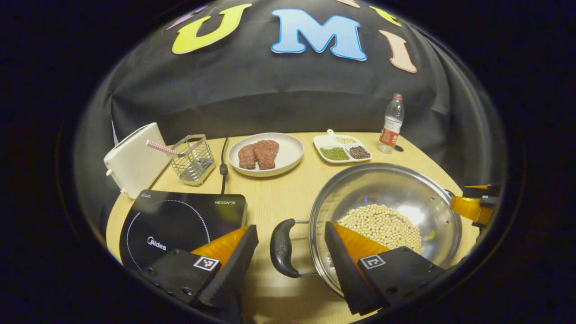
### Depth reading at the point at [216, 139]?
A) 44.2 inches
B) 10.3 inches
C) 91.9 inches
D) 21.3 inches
D

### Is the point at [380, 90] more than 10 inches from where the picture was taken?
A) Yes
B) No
A

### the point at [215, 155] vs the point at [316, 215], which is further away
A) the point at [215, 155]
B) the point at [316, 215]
A

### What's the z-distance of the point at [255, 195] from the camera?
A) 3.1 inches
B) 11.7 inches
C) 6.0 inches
B

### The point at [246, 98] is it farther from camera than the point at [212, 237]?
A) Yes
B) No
A

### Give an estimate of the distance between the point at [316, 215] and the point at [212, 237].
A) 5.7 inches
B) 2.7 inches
A

